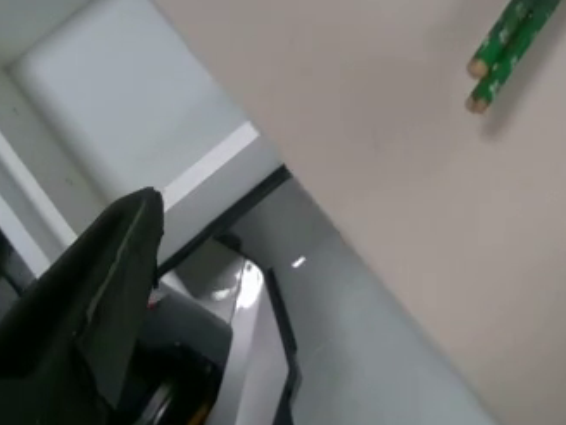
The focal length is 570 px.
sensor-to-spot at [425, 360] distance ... 98.0 cm
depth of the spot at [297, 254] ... 103.3 cm
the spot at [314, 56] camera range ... 24.9 cm
